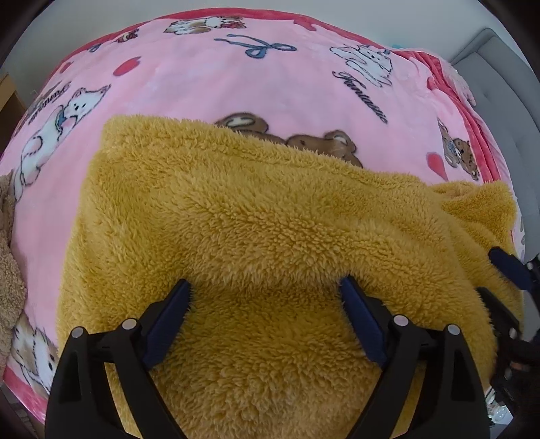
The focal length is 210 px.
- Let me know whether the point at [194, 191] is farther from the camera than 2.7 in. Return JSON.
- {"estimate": true}
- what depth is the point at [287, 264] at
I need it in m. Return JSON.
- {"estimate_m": 0.111}
